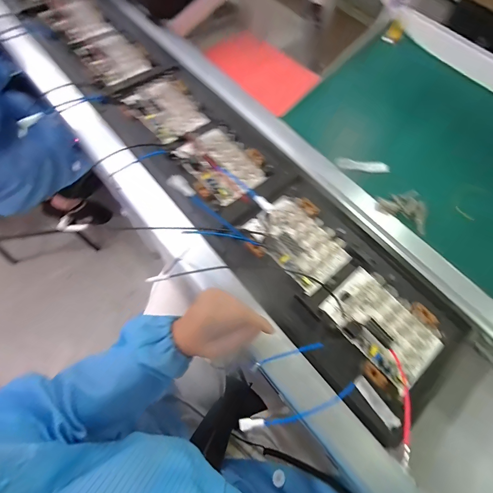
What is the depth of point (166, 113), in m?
0.491
